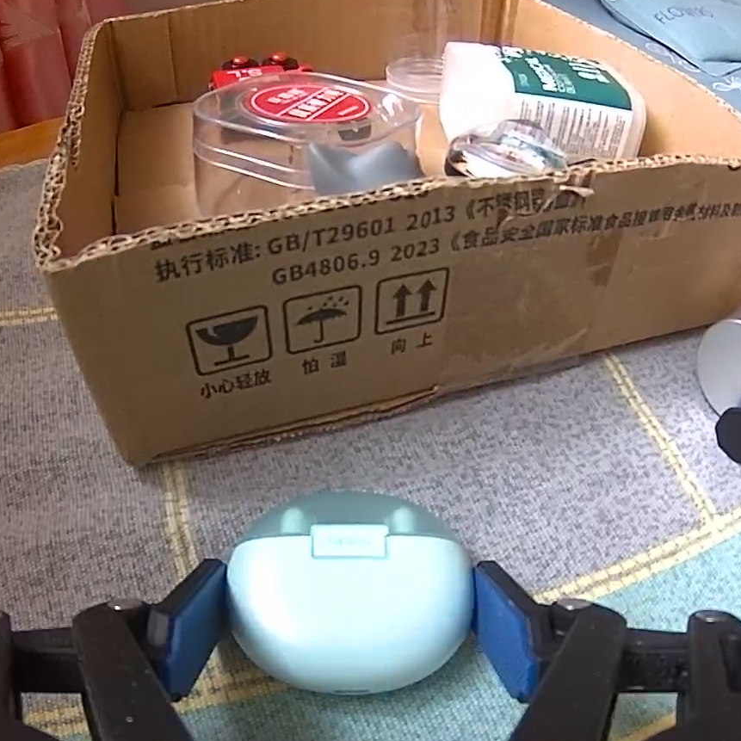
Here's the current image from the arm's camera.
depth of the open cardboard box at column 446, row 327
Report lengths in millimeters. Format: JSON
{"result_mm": 177}

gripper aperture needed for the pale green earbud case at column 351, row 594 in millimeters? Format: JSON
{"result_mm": 52}

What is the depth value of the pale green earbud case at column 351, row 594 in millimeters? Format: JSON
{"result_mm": 128}

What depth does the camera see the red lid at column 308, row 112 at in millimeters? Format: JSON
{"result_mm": 197}

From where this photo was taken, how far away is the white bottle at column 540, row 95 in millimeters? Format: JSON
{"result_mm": 229}

